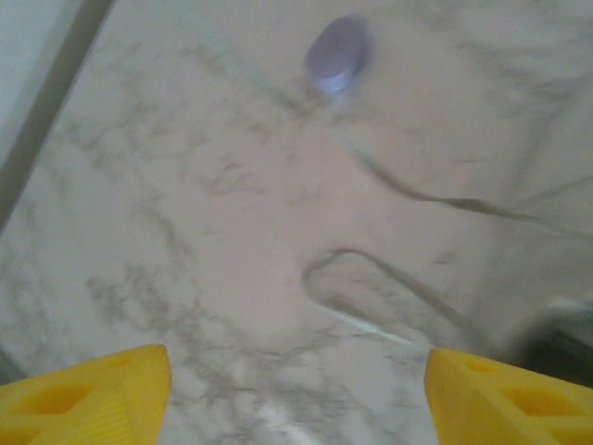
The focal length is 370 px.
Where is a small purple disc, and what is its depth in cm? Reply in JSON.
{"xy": [336, 51], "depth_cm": 28.5}
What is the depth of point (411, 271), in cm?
25.9
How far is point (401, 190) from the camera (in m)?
0.272
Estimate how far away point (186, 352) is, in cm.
31.2
